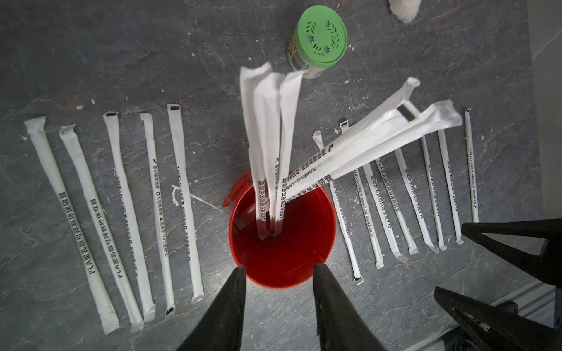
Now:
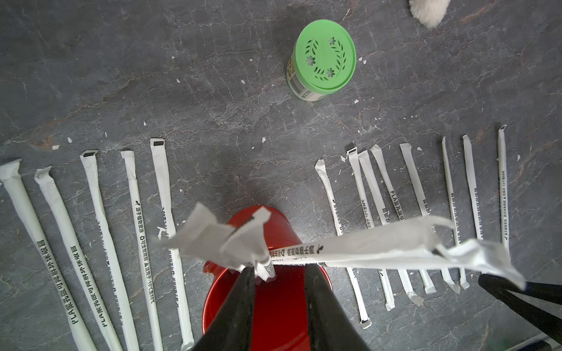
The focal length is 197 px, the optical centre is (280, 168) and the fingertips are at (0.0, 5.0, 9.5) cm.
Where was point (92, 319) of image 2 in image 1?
[108, 271]
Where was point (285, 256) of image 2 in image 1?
[300, 174]
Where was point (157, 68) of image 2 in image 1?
[175, 42]
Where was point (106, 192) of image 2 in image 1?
[125, 151]
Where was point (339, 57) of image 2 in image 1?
[333, 37]
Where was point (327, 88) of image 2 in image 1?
[324, 62]
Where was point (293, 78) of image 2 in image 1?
[294, 56]
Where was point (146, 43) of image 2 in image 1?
[165, 20]
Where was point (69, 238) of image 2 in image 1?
[89, 192]
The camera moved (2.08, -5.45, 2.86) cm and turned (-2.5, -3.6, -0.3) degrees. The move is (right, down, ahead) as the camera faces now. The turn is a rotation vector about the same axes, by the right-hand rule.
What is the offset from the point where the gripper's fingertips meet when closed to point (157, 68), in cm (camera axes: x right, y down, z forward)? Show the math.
Match in image 1: (175, 42)
Lens distortion: small, but non-square pixels can throw off triangulation
Estimated depth ≈ 21.8 cm
Right of the camera ≈ -13.6 cm
Down from the camera ≈ -10.4 cm
From the fingertips = (right, down, depth) − fingertips = (-13.6, -10.4, 21.8) − (0.0, 5.0, 9.5) = (-13.6, -15.4, 12.3) cm
Between the fingers? no
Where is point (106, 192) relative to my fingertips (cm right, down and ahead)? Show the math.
Match in image 1: (125, 151)
Lens distortion: small
Corrected for the turn = (125, 151) rotated by (2.5, 3.6, 0.3) degrees = (144, 143)
Parallax in y = 143 − 192 = -49 px
Pixels from centre = 143 − 168 = -25 px
Depth = (focal length × move down − pixels from centre × move ahead) / parallax = (197 × (-5.45) − (-25) × 2.86) / (-49) = (-1073.65 − (-71.5)) / (-49) = -1002.15 / (-49) = 20.5 cm
Right of the camera = (x − centre x) × depth / focal length = (106 − 280) × 20.5 / 197 = -18.1 cm
Down from the camera = (y − centre y) × depth / focal length = (192 − 168) × 20.5 / 197 = 2.5 cm
From the fingertips = (right, down, depth) − fingertips = (-18.1, 2.5, 20.5) − (0.0, 5.0, 9.5) = (-18.1, -2.5, 11.0) cm
Between the fingers? no
